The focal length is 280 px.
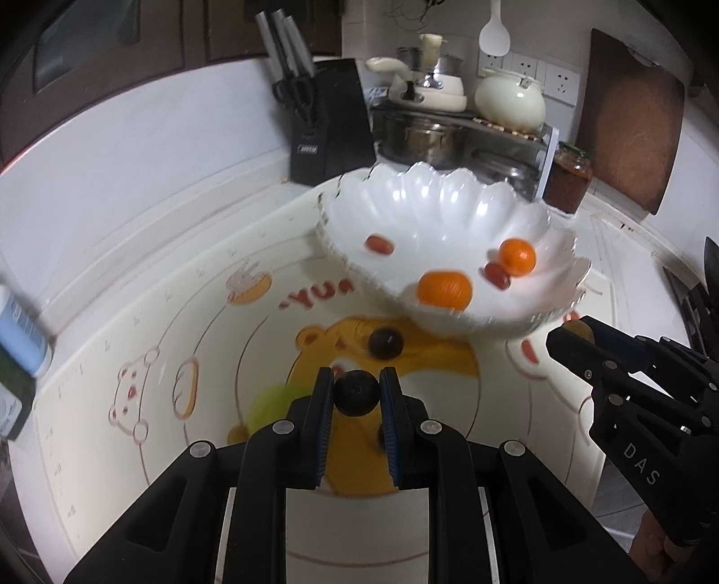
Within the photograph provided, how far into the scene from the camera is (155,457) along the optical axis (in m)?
0.15

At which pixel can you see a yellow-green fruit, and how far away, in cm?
(269, 404), 14.7 cm

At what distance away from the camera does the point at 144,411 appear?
173 mm

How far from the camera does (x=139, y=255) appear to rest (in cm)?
31.2

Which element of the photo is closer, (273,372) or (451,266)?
(273,372)

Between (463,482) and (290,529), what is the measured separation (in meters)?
0.14

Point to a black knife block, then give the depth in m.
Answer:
(330, 130), 0.378 m

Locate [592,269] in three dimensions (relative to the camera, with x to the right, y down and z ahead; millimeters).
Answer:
(369, -55, 312)

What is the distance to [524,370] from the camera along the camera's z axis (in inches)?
8.13

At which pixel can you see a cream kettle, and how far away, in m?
[510,99], 0.363 m

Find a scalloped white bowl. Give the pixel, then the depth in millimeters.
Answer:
[449,202], 348 millimeters

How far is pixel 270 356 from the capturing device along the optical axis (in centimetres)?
22.0

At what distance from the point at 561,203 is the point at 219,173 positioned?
654 mm

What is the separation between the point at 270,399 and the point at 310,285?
0.15 m

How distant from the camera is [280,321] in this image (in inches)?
9.66

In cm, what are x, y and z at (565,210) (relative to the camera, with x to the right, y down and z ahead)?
(43.6, -19.8, 43.0)

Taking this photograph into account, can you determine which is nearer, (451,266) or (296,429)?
(296,429)

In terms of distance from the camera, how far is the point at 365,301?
0.26 meters

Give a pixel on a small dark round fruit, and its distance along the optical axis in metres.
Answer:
(357, 394), 0.115 metres

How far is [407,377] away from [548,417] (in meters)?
0.13

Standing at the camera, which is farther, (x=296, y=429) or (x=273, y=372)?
(x=273, y=372)

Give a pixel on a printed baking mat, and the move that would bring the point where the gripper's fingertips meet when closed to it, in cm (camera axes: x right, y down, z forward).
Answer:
(188,314), offset (-17.3, -2.5, 11.9)

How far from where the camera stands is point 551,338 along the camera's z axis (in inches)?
5.07
